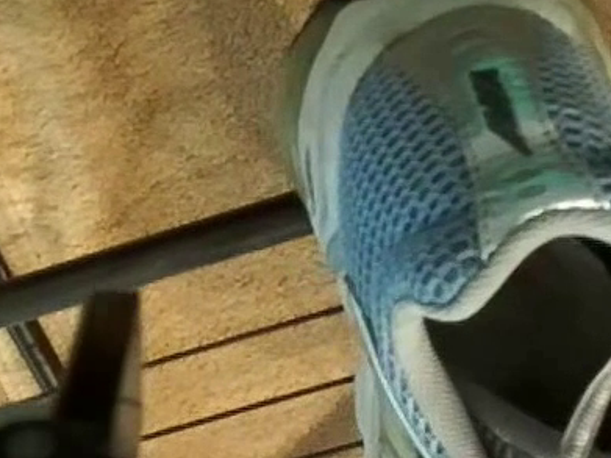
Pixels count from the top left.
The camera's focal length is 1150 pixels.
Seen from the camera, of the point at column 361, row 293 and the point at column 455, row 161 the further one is the point at column 361, row 293.
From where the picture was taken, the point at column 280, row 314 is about 54.3 cm away.
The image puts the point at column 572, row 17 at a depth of 27.3 cm.
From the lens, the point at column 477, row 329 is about 28.1 cm away.
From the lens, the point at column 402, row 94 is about 25.2 cm away.
